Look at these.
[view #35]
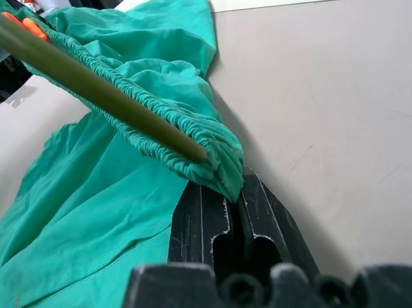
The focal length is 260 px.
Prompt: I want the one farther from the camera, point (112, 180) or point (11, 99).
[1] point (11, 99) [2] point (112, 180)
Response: [1]

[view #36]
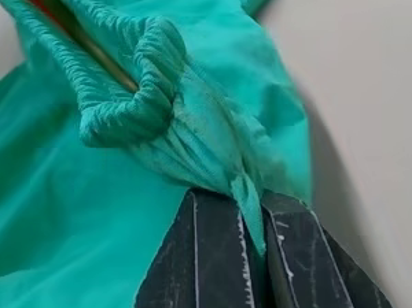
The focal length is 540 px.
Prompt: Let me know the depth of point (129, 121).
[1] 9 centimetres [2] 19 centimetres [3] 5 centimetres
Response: [1]

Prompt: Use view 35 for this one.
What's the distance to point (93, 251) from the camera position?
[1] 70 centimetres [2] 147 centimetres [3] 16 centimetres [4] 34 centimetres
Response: [3]

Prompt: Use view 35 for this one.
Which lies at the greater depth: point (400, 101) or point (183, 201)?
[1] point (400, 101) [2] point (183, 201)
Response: [1]

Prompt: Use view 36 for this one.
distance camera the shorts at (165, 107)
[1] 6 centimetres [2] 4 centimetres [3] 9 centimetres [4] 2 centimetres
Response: [3]

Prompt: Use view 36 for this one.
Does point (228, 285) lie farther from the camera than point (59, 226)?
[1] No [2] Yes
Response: [1]

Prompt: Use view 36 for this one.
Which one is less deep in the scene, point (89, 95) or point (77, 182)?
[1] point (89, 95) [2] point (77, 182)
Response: [1]

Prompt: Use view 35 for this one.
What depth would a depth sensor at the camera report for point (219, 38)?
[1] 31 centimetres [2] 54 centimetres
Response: [1]

